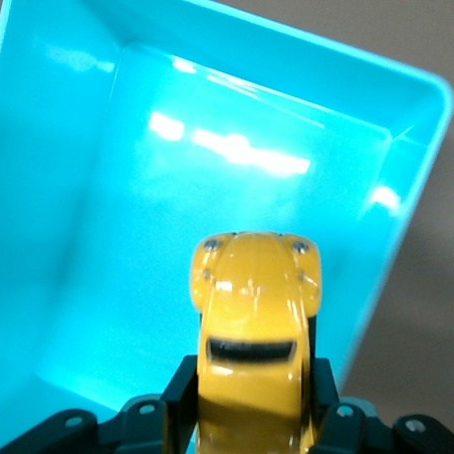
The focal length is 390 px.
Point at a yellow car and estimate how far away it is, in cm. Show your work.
Location: (255, 281)
Endpoints: (198, 357), (310, 357)
Apparent size = 310 - 198 = 112 px
Physical size ~ 3.9 cm
Depth = focal length * physical size / apparent size = 390 * 3.9 / 112 = 13.6 cm
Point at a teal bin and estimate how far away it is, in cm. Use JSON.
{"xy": [147, 128], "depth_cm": 31.0}
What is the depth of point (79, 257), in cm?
33.0
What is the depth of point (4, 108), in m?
0.225
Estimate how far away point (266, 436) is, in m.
0.131
